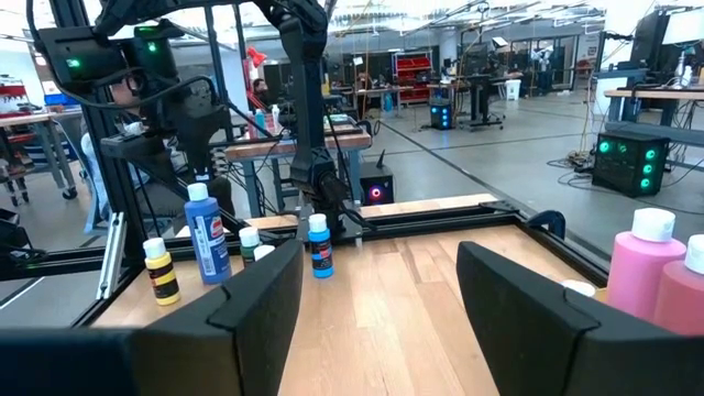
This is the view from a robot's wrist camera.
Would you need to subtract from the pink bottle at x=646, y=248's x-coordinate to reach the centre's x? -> Yes.
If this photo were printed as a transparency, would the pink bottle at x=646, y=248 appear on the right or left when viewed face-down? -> Left.
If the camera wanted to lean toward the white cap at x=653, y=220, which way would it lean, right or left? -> Right.
